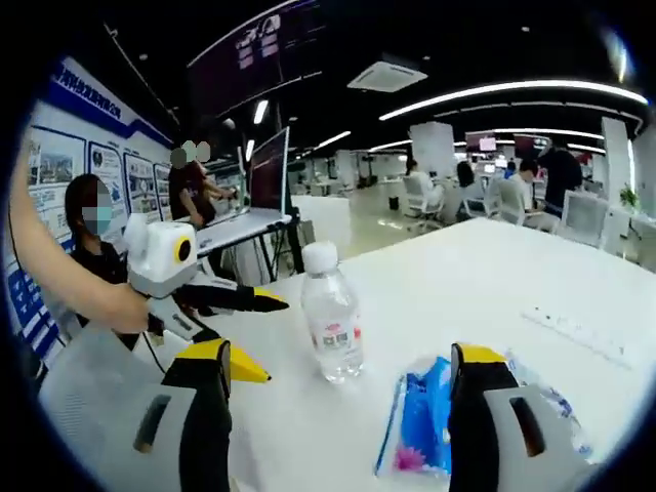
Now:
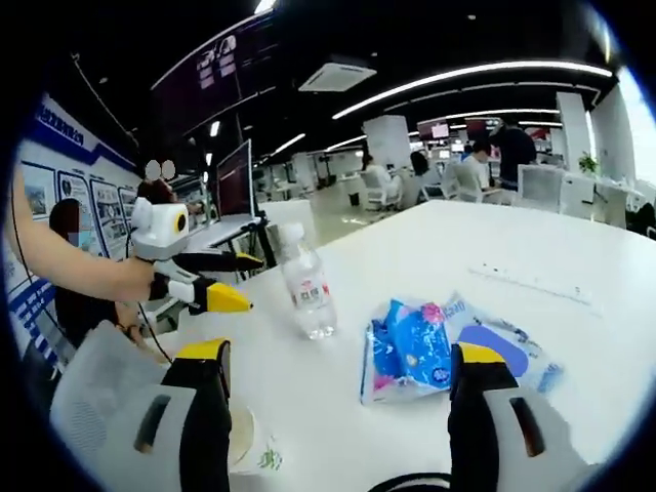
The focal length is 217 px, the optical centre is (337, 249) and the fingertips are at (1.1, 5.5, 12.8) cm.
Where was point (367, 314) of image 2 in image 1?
[403, 365]
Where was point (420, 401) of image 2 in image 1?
[444, 481]
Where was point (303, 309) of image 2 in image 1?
[326, 354]
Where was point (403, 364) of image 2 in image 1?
[436, 439]
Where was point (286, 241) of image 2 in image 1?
[314, 269]
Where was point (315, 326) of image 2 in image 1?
[337, 371]
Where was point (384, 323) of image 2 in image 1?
[423, 379]
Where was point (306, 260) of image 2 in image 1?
[336, 298]
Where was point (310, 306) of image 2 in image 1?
[334, 353]
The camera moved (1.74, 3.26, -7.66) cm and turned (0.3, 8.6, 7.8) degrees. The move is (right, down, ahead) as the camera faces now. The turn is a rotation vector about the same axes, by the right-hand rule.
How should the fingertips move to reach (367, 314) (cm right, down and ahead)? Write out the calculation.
Same point in image 1: (403, 365)
Lens distortion: too large to triangulate
Depth by eye: about 34.9 cm
Right of the camera: about 5.0 cm
Down from the camera: about 10.7 cm
Offset = (right, down, depth) - fingertips = (5.0, 10.7, 34.9) - (1.1, 5.5, 12.8) = (3.9, 5.2, 22.1) cm
Between the fingers? no
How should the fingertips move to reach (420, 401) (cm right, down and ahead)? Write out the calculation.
Same point in image 1: (444, 481)
Lens distortion: too large to triangulate
Depth by eye: about 17.8 cm
Right of the camera: about 8.9 cm
Down from the camera: about 16.3 cm
Offset = (right, down, depth) - fingertips = (8.9, 16.3, 17.8) - (1.1, 5.5, 12.8) = (7.8, 10.8, 5.0) cm
Between the fingers? no
